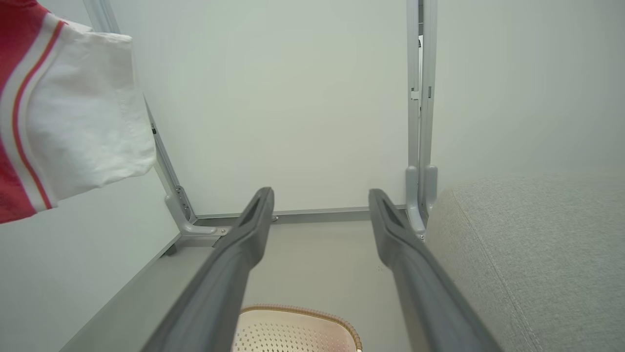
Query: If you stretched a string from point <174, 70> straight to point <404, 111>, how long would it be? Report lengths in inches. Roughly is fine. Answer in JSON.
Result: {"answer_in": 32}
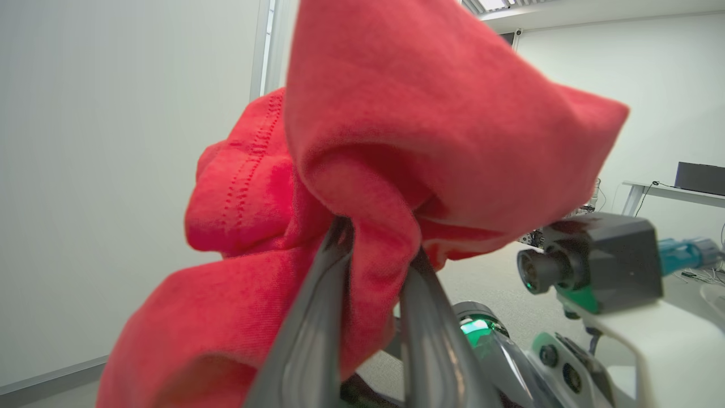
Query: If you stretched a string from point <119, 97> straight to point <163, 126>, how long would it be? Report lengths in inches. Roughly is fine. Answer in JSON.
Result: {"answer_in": 4}
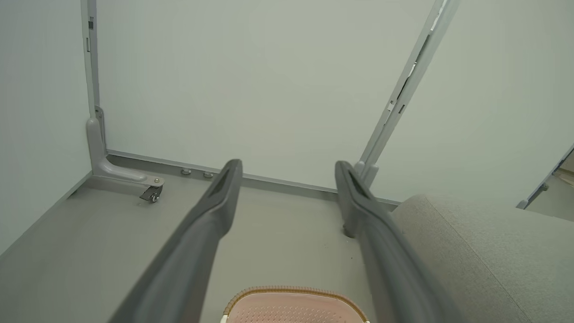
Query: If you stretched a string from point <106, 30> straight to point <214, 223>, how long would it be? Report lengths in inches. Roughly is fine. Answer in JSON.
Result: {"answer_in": 32}
